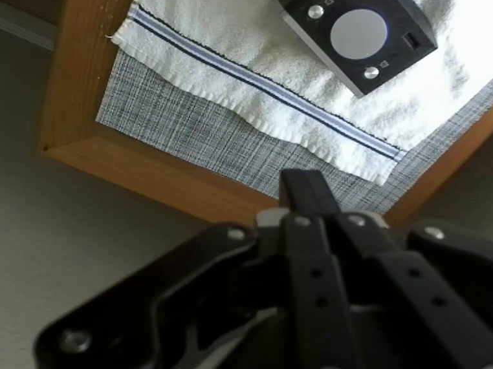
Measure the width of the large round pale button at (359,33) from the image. 0.040m
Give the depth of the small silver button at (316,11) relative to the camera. 0.338m
